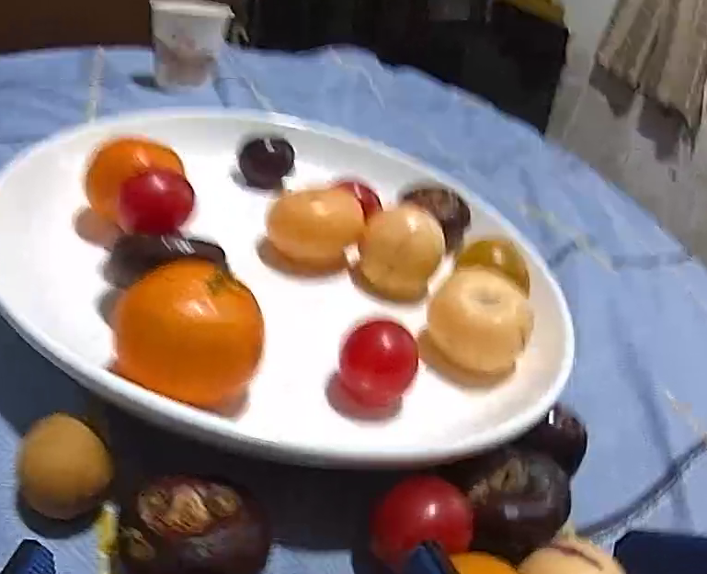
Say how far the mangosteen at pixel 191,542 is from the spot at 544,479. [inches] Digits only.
4.6
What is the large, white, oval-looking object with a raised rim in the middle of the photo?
It is a white plate holding various fruits.
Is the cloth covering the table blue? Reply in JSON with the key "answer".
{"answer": "yes"}
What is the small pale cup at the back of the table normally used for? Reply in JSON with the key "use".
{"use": "holding drinks or food"}
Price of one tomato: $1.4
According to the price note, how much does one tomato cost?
$1.4
